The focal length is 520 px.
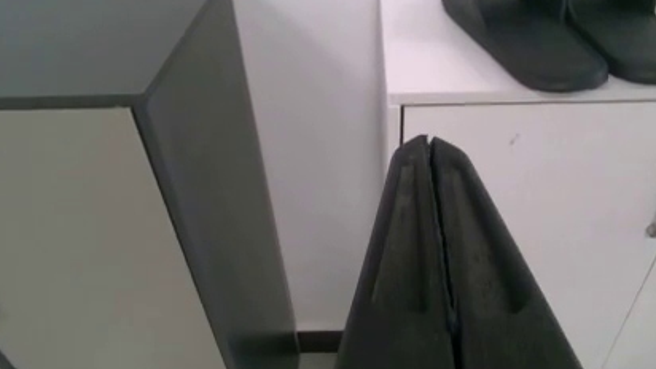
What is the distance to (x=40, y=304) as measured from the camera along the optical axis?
560 mm

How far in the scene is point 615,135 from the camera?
0.383 meters

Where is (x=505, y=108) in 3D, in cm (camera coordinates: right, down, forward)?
(13.3, -5.7, 37.5)

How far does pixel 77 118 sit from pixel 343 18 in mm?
340

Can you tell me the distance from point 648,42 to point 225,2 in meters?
0.436

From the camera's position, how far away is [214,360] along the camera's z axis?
23.75 inches

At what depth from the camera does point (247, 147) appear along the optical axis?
686 millimetres

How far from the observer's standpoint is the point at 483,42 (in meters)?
0.399

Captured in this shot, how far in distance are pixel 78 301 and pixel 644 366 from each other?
0.640 meters

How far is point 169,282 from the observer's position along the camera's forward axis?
1.725 ft

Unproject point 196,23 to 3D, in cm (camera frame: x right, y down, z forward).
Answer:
(-12.1, -15.2, 50.2)

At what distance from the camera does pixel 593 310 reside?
51.6 cm

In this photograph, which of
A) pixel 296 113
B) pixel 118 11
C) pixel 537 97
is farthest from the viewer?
pixel 296 113

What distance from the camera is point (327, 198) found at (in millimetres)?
814

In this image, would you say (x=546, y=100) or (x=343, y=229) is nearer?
(x=546, y=100)

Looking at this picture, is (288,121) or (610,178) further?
(288,121)

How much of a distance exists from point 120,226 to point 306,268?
0.469 meters

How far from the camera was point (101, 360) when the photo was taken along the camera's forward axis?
2.015 feet

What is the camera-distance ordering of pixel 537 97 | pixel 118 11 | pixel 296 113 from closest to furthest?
pixel 537 97 < pixel 118 11 < pixel 296 113

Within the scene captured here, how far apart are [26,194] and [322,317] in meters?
0.627

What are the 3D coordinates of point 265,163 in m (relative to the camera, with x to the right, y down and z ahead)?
(-0.089, -0.032, 0.780)

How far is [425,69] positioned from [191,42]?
223 mm

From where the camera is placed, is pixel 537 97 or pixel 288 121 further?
pixel 288 121
